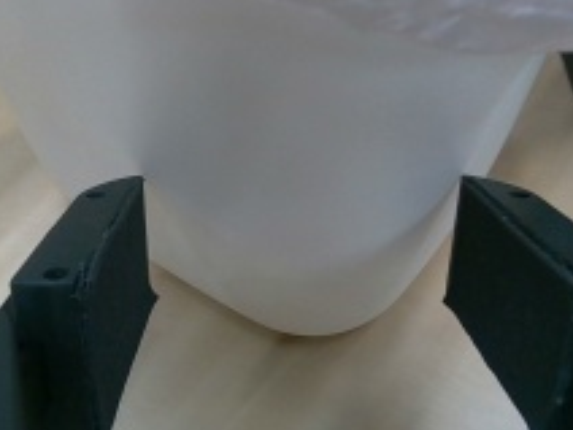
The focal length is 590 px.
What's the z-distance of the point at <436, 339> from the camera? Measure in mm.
Around 133 millimeters
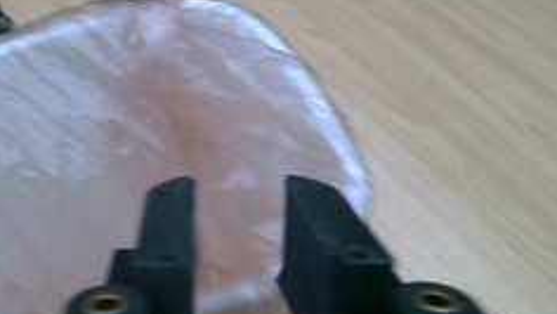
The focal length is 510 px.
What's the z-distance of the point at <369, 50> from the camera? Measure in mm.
Around 428 millimeters
